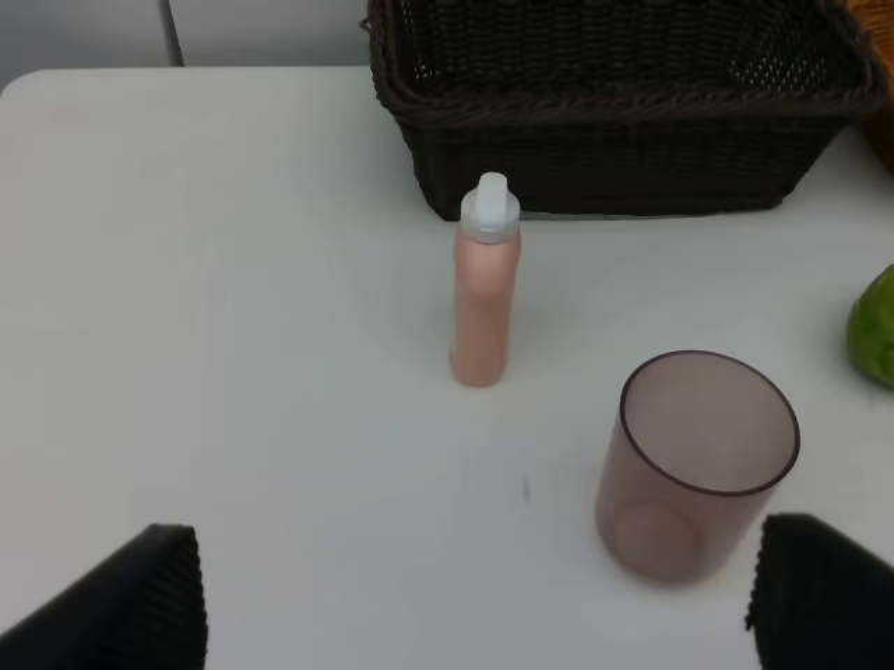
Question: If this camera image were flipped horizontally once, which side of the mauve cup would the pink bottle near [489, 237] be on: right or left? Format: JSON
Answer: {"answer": "right"}

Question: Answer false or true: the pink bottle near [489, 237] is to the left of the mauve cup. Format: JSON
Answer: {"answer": "true"}

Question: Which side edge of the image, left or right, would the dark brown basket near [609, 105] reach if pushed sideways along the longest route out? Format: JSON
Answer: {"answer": "left"}

